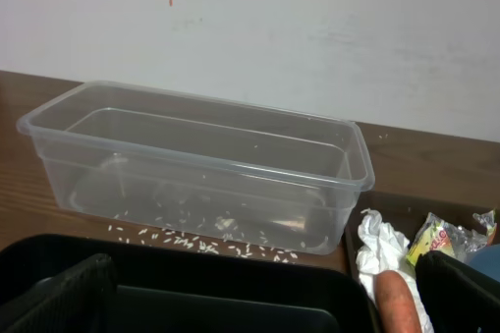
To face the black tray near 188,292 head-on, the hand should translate 6.5 centimeters to the left and 14.2 centimeters down.
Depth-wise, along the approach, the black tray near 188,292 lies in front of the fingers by 11.4 centimeters.
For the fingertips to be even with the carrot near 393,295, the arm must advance 11.0 centimeters.
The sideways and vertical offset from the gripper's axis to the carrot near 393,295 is 10.2 centimeters to the right and 14.0 centimeters down.
